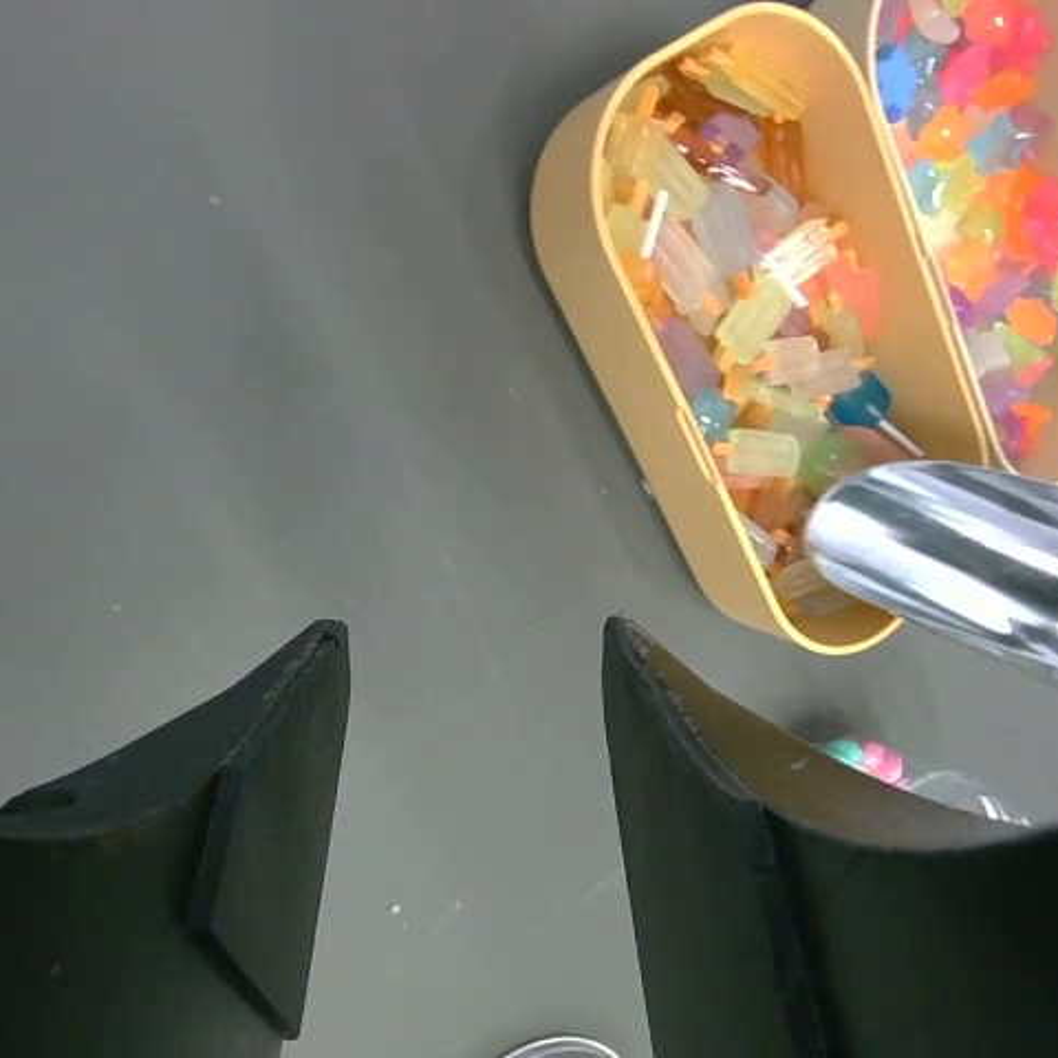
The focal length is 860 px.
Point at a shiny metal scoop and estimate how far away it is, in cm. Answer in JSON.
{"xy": [1032, 571], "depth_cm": 24.6}
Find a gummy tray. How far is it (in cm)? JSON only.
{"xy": [845, 137], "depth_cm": 25.7}
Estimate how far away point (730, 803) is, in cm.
7.4
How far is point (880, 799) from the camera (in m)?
0.073
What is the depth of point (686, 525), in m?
0.271
